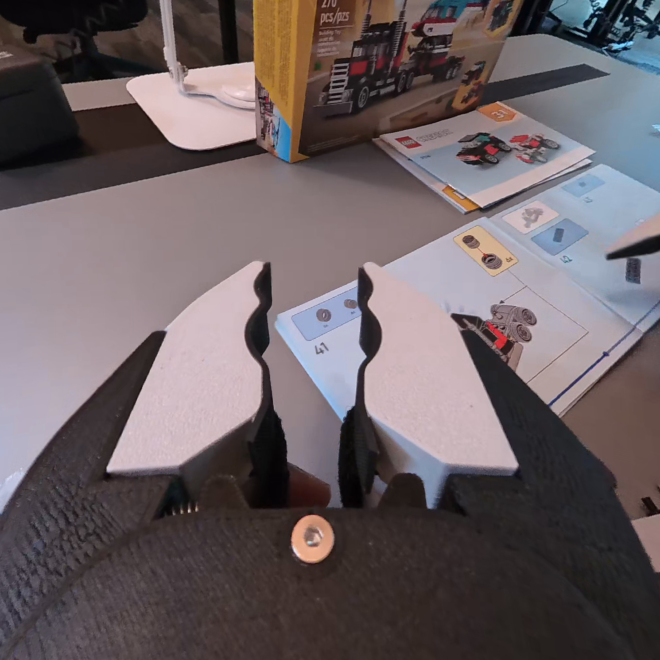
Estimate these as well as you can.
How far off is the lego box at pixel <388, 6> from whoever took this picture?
9.4 inches.

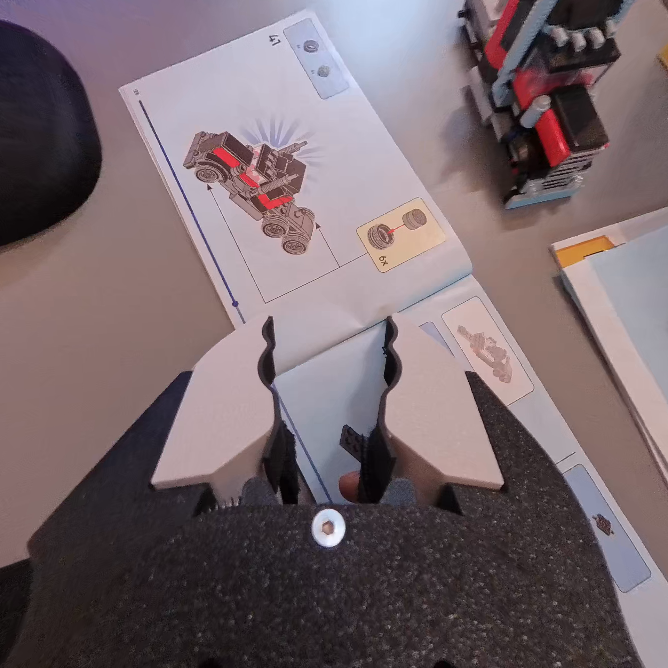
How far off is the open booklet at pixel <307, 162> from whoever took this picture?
6.4 inches.

